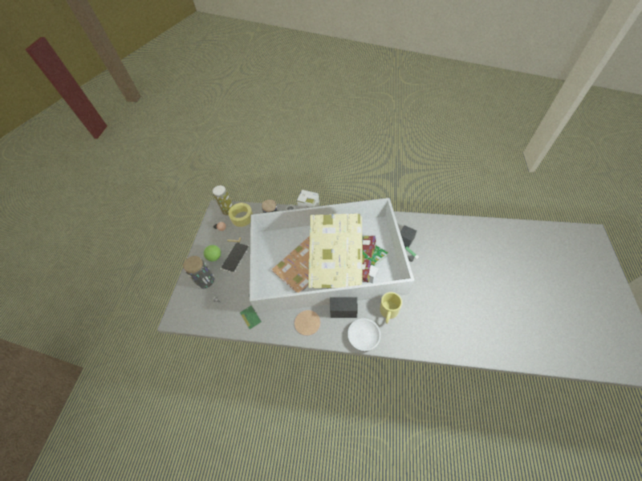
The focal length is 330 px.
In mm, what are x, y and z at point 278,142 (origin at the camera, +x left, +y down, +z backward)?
(361, -843, -2795)

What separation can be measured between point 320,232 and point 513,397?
4.276ft

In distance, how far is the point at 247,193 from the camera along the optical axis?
2.482 metres

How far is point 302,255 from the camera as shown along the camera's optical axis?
1391 mm

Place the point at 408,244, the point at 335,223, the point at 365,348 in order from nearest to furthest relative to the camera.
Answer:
the point at 365,348, the point at 335,223, the point at 408,244

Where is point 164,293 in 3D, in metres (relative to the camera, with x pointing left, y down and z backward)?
(0.987, 0.331, -2.049)

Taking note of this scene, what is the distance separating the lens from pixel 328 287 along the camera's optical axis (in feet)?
3.974

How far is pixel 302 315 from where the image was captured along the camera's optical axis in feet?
4.120

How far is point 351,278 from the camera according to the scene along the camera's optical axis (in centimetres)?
119.8

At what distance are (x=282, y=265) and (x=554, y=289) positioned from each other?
1074 mm

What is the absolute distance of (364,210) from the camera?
1446mm

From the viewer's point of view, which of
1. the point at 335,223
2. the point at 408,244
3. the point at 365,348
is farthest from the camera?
the point at 408,244

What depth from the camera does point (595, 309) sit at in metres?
1.209

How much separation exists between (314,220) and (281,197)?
1.227 m

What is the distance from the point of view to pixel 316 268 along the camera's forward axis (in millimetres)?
1234

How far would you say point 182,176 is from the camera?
2.626 metres

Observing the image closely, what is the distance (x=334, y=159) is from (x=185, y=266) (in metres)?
1.703

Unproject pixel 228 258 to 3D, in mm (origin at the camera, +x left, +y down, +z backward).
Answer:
(403, 78, -1415)

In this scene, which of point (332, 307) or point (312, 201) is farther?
point (312, 201)

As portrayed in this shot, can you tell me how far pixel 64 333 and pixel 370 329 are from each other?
1.870 meters

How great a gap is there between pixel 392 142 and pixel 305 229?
5.231 feet

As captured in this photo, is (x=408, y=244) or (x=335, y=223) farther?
(x=408, y=244)

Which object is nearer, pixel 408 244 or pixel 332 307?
pixel 332 307
